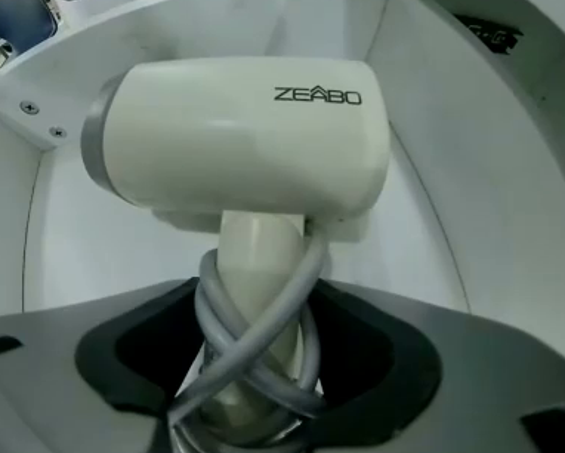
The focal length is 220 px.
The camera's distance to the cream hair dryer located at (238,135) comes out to 7.5 cm.
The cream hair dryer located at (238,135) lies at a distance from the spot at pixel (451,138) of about 10.2 cm.
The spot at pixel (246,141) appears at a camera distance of 7.5 cm.
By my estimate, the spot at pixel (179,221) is 12.4 cm from the camera.
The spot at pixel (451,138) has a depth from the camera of 9.2 cm.
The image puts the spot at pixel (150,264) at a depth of 11.9 cm.
